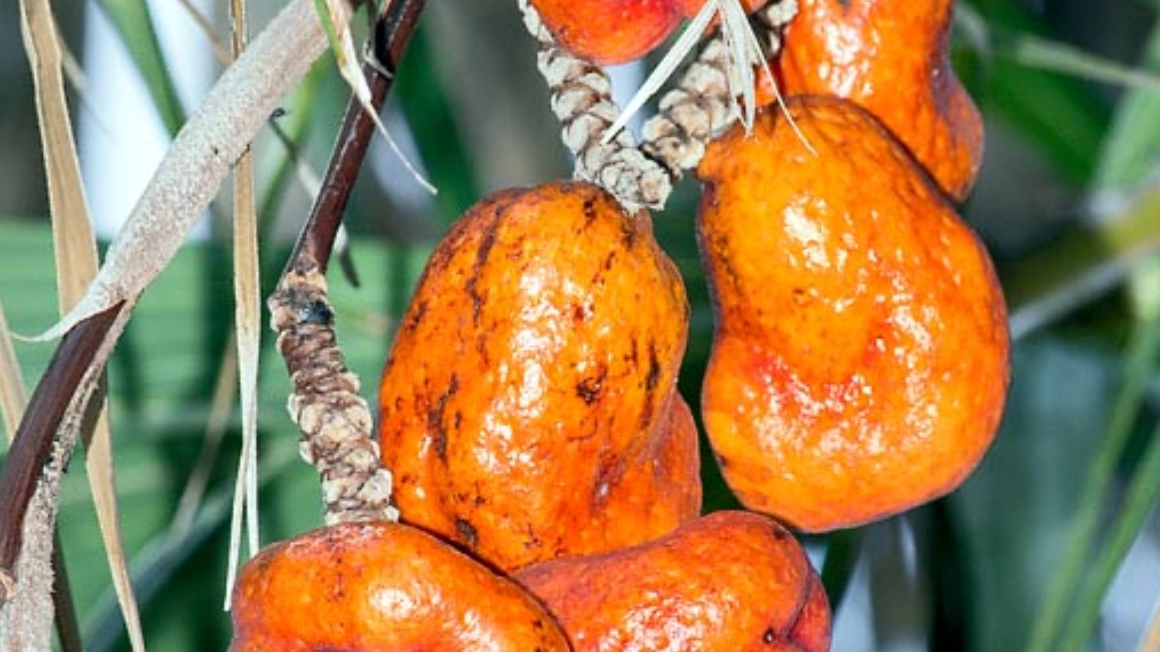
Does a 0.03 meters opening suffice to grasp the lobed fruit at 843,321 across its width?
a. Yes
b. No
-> b. No
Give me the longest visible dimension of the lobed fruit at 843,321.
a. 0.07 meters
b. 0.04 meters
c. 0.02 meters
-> a. 0.07 meters
